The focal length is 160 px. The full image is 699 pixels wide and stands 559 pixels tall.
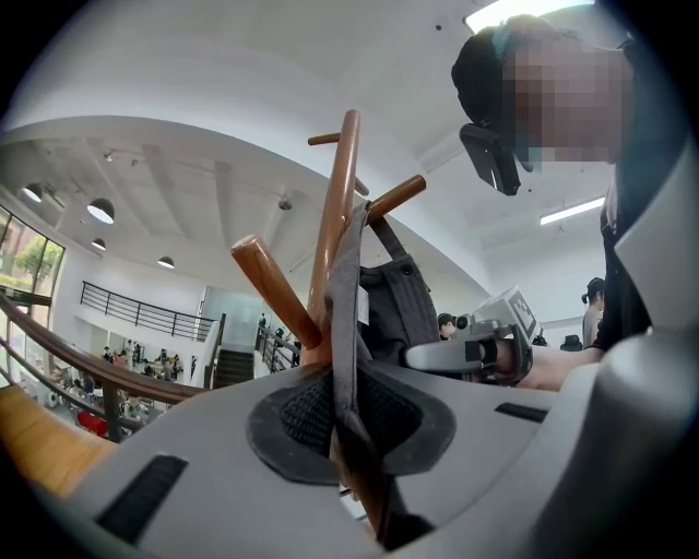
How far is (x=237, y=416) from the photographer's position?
45 mm

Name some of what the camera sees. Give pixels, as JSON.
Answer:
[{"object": "upturned peg", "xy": [394, 200]}]
